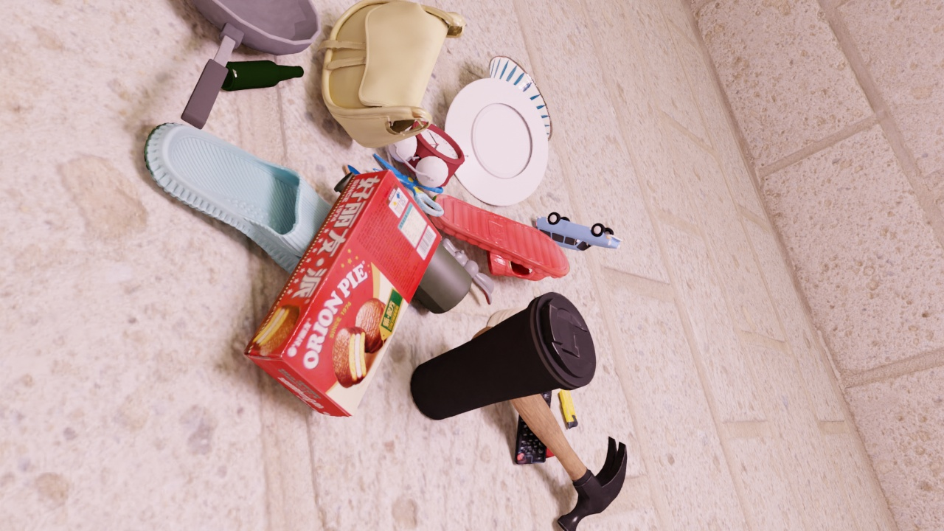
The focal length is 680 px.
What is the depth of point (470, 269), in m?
0.951
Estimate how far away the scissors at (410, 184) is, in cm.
92.9
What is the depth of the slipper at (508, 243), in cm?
101.4
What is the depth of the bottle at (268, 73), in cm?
80.5
